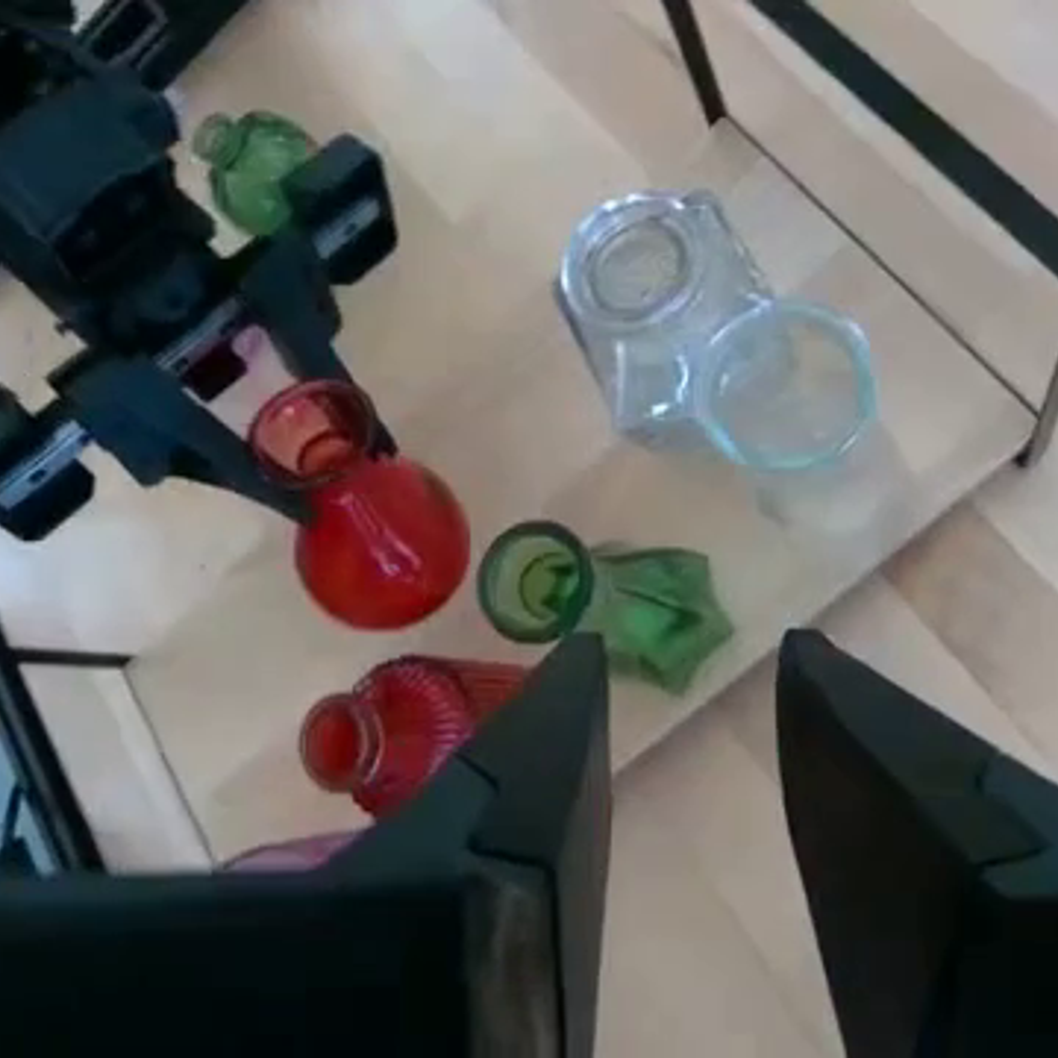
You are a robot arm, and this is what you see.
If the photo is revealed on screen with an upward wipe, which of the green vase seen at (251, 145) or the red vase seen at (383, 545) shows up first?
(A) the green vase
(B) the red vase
(B)
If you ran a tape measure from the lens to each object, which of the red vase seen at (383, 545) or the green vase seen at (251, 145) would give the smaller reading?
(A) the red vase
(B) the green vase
(A)
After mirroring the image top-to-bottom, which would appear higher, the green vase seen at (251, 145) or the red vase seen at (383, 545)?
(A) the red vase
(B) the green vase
(A)
